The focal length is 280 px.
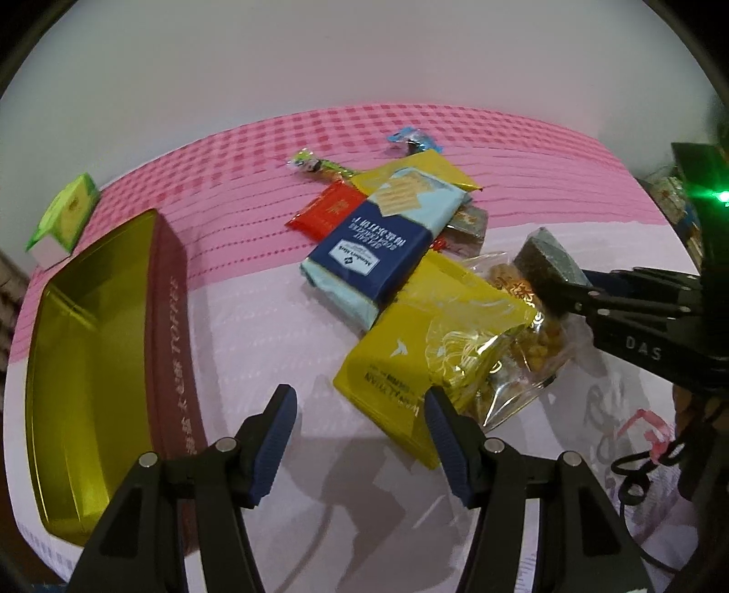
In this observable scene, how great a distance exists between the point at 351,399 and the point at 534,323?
11.9 cm

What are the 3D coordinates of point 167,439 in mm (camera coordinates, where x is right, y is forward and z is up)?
(-91, 101, -59)

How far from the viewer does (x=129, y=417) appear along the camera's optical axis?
0.14 meters

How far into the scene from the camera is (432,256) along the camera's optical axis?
0.527 ft

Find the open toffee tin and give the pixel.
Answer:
(91, 365)

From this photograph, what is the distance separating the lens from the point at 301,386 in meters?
0.16

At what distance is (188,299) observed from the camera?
18.5 centimetres

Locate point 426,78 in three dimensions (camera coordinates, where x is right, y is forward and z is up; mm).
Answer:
(100, 298, 351)

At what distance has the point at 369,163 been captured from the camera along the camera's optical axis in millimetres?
251

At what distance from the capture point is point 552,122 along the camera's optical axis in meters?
0.35

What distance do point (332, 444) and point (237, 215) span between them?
20.2 cm

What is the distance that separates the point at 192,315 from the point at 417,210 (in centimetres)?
17.4

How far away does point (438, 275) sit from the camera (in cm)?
15.4

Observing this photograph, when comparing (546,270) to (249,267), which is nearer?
(546,270)

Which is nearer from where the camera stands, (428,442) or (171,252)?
(428,442)

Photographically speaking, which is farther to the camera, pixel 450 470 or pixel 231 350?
pixel 231 350

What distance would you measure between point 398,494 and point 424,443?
0.04 metres

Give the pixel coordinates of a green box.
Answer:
(68, 214)

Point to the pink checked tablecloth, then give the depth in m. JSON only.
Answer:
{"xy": [523, 151], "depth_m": 0.283}

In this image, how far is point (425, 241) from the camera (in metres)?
0.16
